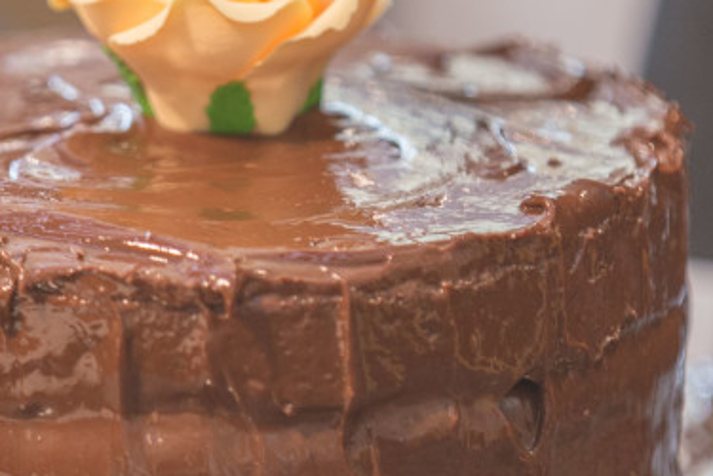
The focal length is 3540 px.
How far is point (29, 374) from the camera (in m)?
0.626
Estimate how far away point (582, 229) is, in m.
0.645
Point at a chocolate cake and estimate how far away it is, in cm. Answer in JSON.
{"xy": [211, 414], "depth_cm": 62.5}
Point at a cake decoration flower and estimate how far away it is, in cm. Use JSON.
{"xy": [225, 21], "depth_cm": 65.8}
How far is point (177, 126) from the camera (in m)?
0.685
